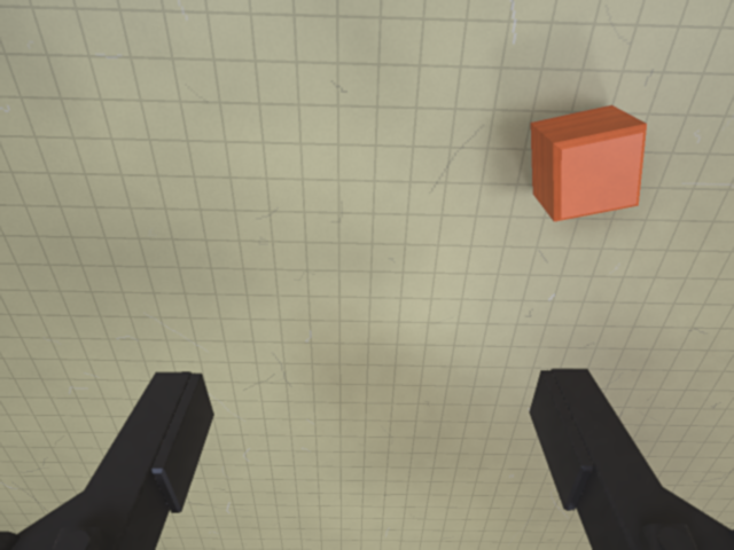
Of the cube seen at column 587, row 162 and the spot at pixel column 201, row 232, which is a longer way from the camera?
spot at pixel column 201, row 232

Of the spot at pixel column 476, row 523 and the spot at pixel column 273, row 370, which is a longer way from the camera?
spot at pixel column 476, row 523

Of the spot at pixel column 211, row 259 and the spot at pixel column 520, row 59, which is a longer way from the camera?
spot at pixel column 211, row 259

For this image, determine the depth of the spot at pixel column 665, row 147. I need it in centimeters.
13.5

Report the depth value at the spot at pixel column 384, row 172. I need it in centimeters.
13.9

